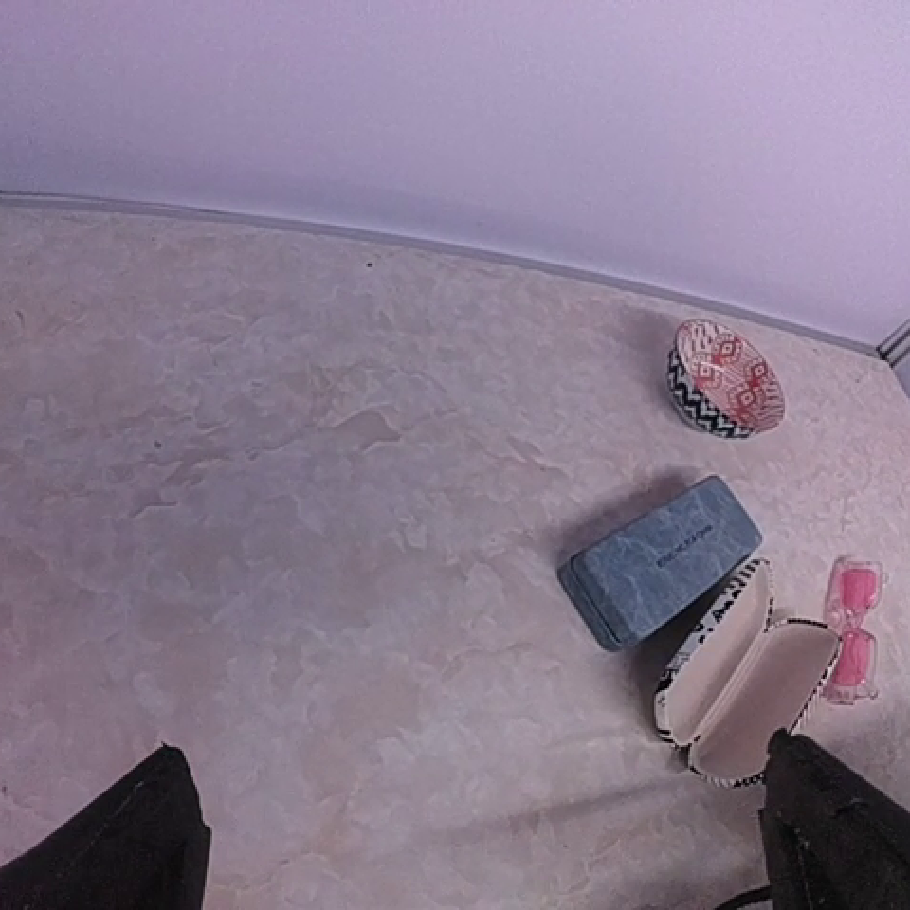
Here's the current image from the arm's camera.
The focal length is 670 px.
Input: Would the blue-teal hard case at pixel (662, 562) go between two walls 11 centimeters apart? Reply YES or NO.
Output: YES
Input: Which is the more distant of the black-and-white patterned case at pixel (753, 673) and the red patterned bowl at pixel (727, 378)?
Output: red patterned bowl
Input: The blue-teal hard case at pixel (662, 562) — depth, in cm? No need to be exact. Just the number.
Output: 42
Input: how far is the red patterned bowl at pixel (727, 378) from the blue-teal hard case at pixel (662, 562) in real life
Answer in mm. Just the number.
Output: 244
